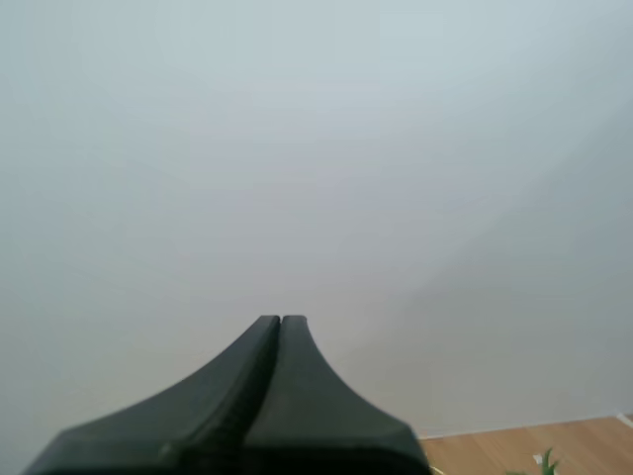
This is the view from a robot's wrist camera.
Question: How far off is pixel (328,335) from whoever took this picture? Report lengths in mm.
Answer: 531 millimeters.

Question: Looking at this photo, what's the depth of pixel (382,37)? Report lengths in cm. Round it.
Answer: 47 centimeters.

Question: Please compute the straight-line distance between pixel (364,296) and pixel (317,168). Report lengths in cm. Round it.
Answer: 18 centimeters.

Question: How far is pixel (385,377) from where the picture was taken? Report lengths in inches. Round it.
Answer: 21 inches.

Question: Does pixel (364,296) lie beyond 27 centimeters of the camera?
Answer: Yes.

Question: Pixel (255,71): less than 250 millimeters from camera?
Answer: No.

